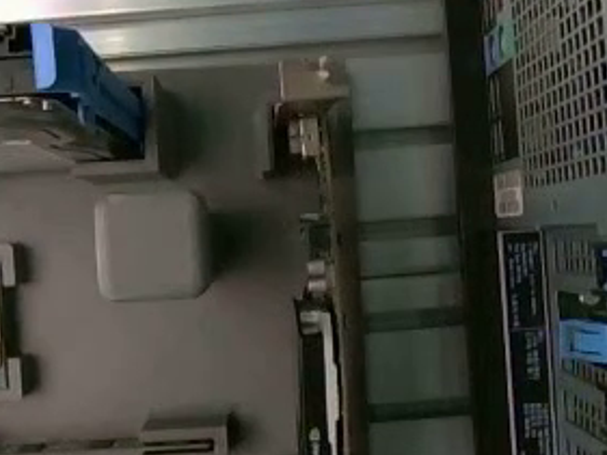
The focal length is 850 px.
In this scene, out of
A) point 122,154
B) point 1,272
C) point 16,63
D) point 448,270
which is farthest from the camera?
point 448,270

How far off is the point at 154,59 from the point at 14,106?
16.0 cm

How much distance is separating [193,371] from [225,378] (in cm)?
1.4

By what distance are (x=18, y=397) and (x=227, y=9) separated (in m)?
0.186

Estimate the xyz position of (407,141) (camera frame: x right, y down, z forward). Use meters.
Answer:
(0.045, -0.037, 0.369)

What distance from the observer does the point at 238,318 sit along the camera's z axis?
363 mm

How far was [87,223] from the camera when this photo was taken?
0.360 metres

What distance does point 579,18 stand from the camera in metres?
0.245

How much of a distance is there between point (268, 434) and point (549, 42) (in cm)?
19.6

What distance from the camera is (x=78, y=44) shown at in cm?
21.5

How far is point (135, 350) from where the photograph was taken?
36.0 cm

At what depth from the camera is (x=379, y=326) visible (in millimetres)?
369

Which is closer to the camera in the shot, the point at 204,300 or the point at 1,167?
the point at 1,167

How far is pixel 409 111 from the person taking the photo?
14.53 inches

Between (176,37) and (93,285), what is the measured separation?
112mm

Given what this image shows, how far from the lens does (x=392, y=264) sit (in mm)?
369

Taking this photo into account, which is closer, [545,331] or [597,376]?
[597,376]

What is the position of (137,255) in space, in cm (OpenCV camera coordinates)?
(-4.3, 0.7, 22.2)

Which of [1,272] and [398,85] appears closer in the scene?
[1,272]

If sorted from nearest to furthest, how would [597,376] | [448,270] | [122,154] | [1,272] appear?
[597,376] < [122,154] < [1,272] < [448,270]

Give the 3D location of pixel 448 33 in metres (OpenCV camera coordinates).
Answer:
(0.060, -0.080, 0.353)

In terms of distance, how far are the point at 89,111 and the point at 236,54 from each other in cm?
14.0

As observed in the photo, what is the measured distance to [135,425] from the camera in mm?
360
